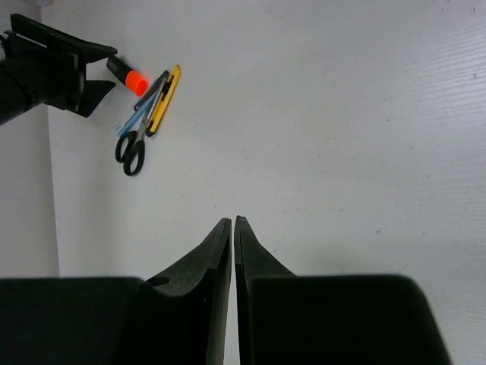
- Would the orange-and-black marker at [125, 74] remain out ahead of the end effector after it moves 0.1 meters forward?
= yep
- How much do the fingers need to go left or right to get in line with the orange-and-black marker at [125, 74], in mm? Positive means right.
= -165
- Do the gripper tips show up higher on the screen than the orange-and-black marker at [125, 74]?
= nope
